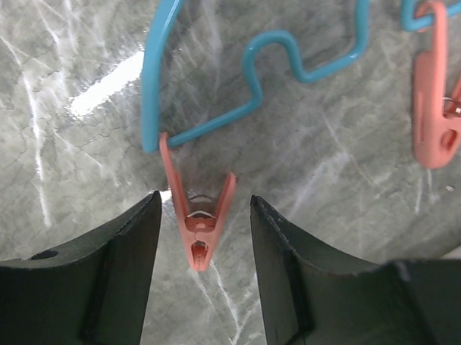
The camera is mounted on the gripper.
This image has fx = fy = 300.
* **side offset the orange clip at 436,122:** Right by 10.8 centimeters
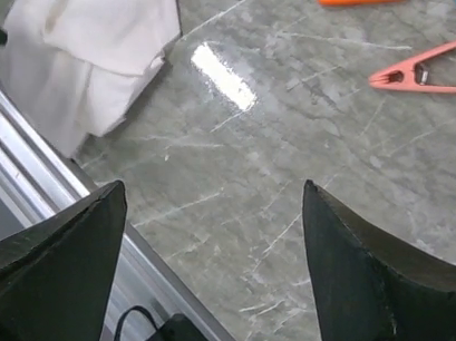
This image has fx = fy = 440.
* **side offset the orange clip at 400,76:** Right by 12.1 centimeters
